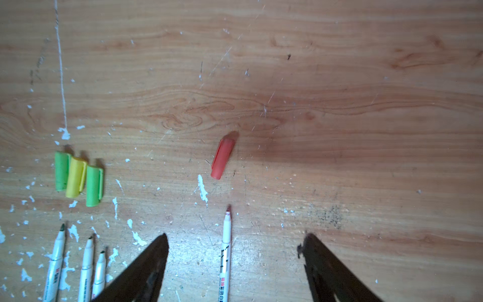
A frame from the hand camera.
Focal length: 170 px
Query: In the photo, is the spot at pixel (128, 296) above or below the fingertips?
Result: The spot at pixel (128, 296) appears below the fingertips in the photo.
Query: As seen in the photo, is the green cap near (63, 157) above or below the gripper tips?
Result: In the photo, the green cap near (63, 157) is above the gripper tips.
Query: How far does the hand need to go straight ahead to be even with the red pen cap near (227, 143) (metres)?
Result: The red pen cap near (227, 143) is 0.095 metres ahead.
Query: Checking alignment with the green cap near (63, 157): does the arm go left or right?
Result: I'm going with left.
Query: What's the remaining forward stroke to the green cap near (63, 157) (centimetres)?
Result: Estimated 10.4 centimetres.
